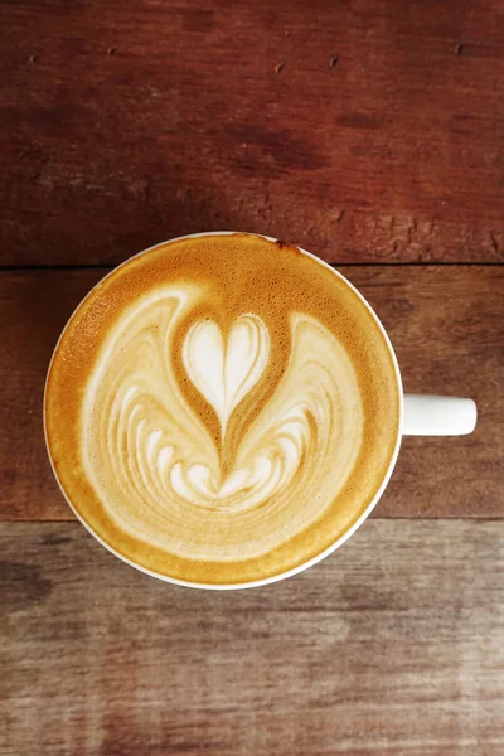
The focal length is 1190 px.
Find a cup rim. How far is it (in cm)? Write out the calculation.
Position in the image: (313, 558)
Opposite edges: (202, 233), (267, 584)
Size in pixels = sqrt((267 - 202)**2 + (584 - 233)**2) = 357 px
Actual size ~ 10.0 cm
Distance = focal length * actual size / size in pixels = 1190 * 10.0 / 357 = 33.3 cm
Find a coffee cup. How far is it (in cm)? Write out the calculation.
Position in the image: (229, 410)
Opposite edges: (44, 417), (471, 402)
Size in pixels = sqrt((471 - 44)**2 + (417 - 402)**2) = 427 px
Actual size ~ 12.1 cm
Distance = focal length * actual size / size in pixels = 1190 * 12.1 / 427 = 33.7 cm
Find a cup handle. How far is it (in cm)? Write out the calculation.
Position in the image: (439, 416)
Opposite edges: (405, 415), (476, 416)
Size in pixels = sqrt((476 - 405)**2 + (416 - 415)**2) = 71 px
Actual size ~ 2.1 cm
Distance = focal length * actual size / size in pixels = 1190 * 2.1 / 71 = 35.2 cm
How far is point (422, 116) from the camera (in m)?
0.385
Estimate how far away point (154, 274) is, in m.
0.337
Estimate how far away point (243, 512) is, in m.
0.336
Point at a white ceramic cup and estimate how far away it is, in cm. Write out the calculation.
Position in the image: (411, 423)
Opposite edges: (74, 510), (471, 401)
Size in pixels = sqrt((471 - 74)**2 + (510 - 401)**2) = 412 px
Actual size ~ 11.8 cm
Distance = focal length * actual size / size in pixels = 1190 * 11.8 / 412 = 34.1 cm
